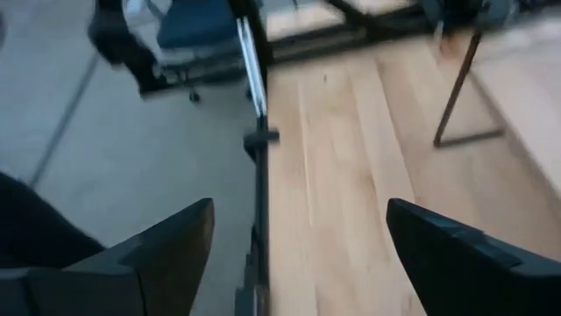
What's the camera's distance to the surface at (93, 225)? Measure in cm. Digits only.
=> 155.3
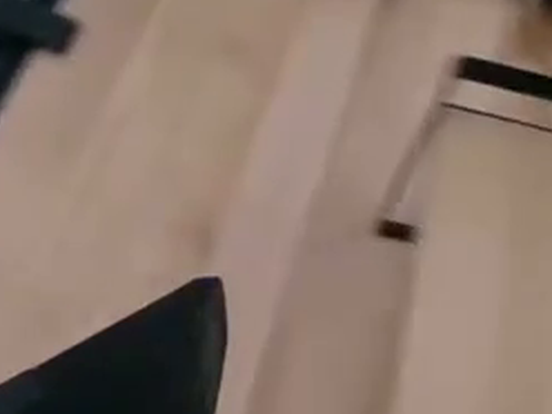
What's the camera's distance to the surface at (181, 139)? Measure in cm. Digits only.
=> 45.9
